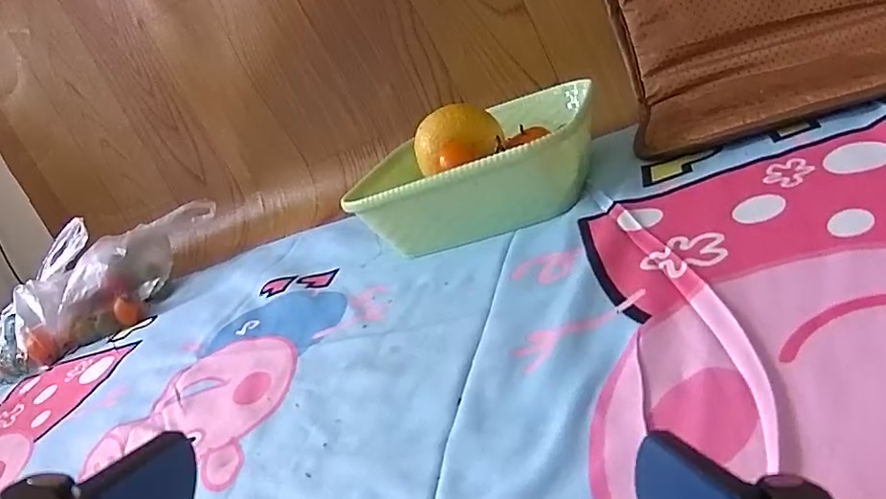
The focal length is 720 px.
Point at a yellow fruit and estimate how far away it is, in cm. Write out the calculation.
Location: (454, 124)
Endpoints: (414, 148), (495, 121)
Apparent size = √((495 - 414)² + (148 - 121)²) = 85 px
Actual size ≈ 6.0 cm
Depth = focal length × actual size / apparent size = 720 × 6.0 / 85 = 50.8 cm
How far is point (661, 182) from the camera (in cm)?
40.7
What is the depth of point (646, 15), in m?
0.52
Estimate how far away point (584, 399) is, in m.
0.27
